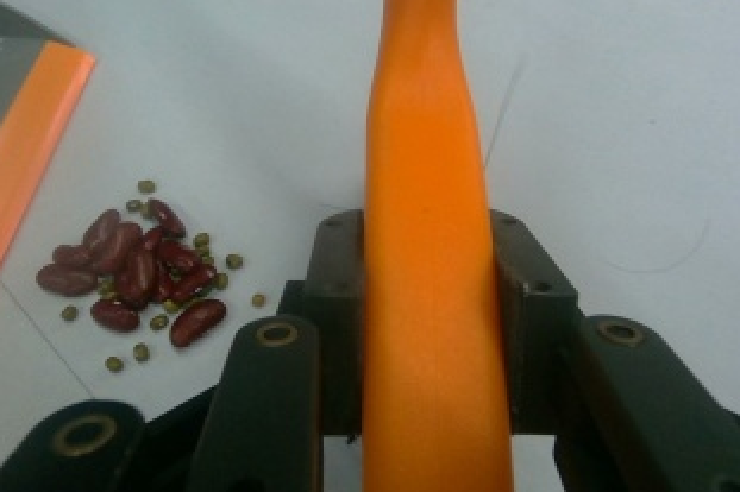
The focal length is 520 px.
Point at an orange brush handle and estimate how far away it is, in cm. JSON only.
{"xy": [436, 395], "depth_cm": 7.6}
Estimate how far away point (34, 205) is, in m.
0.17
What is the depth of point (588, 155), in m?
0.19
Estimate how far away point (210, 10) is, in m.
0.21
